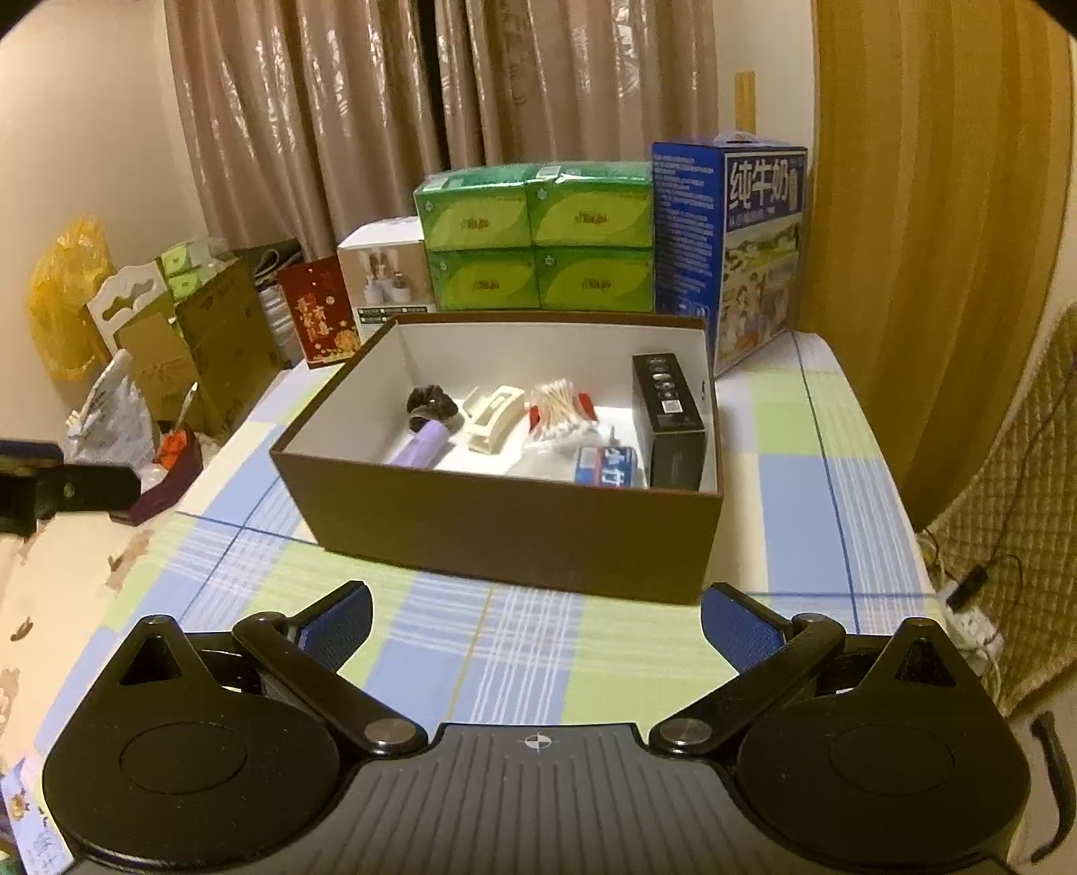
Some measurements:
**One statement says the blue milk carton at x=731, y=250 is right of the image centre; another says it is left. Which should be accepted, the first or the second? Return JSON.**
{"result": "the first"}

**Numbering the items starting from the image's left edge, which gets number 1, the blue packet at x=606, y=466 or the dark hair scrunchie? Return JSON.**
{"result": "the dark hair scrunchie"}

